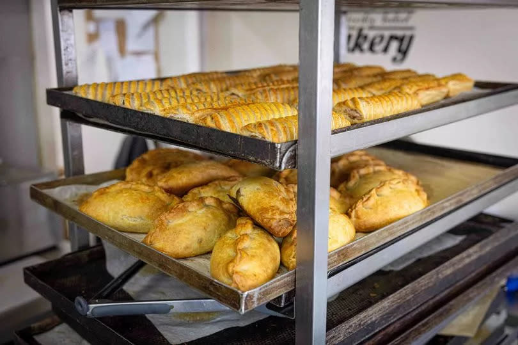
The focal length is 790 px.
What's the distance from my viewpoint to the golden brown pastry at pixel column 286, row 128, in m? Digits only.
1.098
